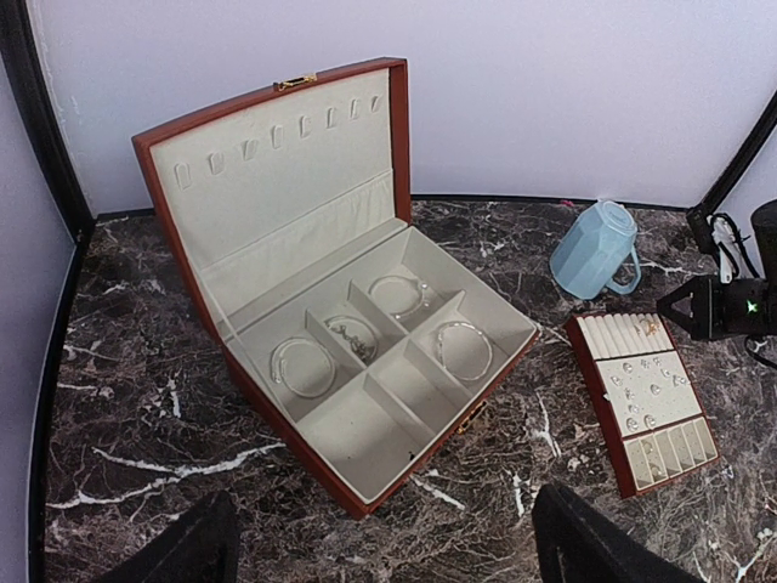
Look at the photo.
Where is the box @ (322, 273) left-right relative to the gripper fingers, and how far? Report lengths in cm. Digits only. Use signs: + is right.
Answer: -5.5
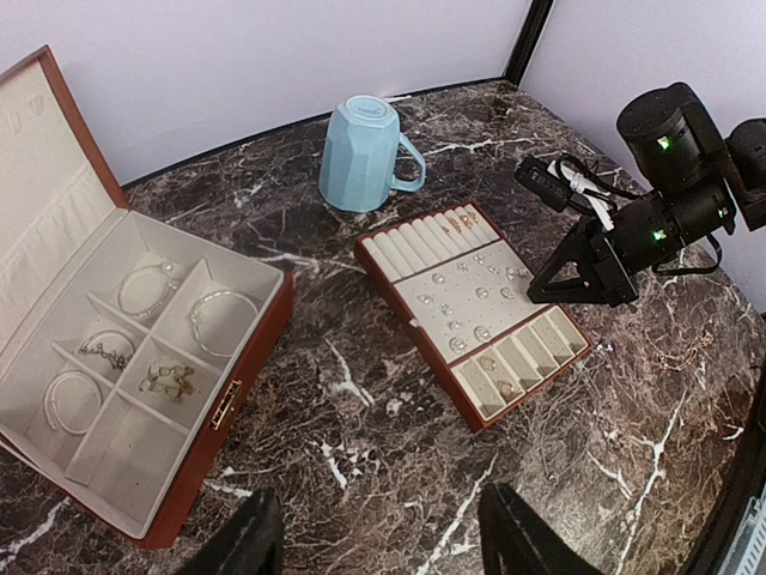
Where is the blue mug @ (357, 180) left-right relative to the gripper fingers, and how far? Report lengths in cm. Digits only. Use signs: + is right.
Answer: -2.1
